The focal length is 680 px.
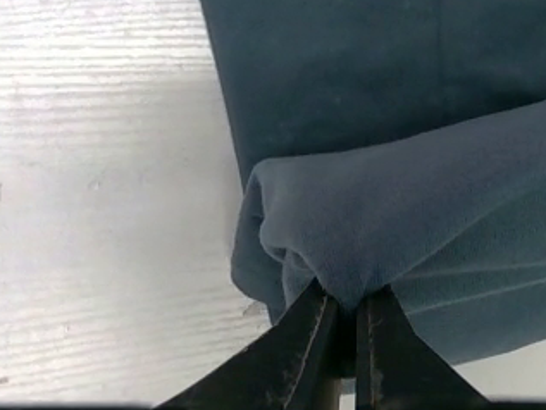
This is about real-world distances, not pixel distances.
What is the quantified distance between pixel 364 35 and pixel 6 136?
140 millimetres

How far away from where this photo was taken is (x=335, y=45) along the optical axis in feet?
0.879

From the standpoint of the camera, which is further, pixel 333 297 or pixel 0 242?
pixel 0 242

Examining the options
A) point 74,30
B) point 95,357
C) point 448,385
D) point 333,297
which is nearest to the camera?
point 448,385

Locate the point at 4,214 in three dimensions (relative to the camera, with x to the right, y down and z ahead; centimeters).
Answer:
(-9.9, 0.4, 26.9)

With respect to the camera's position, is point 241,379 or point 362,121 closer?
point 241,379

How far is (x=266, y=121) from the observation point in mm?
271

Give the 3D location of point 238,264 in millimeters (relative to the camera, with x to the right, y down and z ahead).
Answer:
(-13, 24, 272)

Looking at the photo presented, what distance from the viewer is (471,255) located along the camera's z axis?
0.507 ft

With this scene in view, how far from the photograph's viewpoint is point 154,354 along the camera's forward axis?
28.5 cm

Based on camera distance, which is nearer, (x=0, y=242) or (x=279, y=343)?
(x=279, y=343)

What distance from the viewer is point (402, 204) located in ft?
0.490

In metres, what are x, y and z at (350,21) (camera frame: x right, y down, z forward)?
(0.031, -0.073, 0.266)

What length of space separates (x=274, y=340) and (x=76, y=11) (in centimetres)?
19.5

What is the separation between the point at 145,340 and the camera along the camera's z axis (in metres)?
0.284

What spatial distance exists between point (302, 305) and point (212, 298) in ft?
0.547

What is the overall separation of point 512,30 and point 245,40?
0.112 meters

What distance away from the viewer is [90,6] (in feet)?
0.854

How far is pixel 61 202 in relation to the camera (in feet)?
0.889

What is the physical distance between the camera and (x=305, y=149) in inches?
10.71

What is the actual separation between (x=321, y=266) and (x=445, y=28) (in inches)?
6.61

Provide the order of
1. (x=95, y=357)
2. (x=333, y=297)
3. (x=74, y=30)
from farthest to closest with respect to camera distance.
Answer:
(x=95, y=357)
(x=74, y=30)
(x=333, y=297)
